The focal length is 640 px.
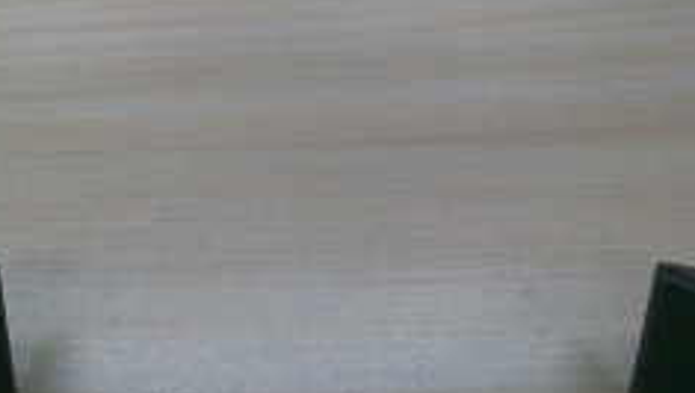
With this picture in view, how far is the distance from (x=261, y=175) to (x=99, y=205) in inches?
1.23

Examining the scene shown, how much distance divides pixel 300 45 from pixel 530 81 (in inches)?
1.90

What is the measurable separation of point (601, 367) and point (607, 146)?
45mm

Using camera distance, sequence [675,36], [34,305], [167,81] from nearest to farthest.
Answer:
[34,305]
[167,81]
[675,36]

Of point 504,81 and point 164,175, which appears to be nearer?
point 164,175

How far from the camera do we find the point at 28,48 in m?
0.130

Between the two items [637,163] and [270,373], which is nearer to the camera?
[270,373]

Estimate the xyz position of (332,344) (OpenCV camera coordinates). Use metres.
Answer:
(-0.003, 0.025, 0.109)

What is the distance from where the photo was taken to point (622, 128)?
138 millimetres

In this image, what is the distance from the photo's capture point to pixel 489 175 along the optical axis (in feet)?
0.422

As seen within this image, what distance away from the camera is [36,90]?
125mm

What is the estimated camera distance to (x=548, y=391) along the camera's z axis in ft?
0.360

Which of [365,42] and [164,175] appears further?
[365,42]

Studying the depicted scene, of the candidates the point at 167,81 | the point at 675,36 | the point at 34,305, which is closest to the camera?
the point at 34,305

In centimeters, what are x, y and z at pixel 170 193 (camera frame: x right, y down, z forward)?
(-3.4, -0.1, 11.8)

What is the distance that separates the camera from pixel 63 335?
0.103m

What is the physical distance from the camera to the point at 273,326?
0.109 metres

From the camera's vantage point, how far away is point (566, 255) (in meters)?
0.122

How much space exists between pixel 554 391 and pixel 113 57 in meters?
0.105

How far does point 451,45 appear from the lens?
143 millimetres

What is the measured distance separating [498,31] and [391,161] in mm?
41

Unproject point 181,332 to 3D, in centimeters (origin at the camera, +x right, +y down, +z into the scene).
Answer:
(-2.9, 2.3, 10.7)

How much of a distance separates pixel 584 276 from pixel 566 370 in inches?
0.72
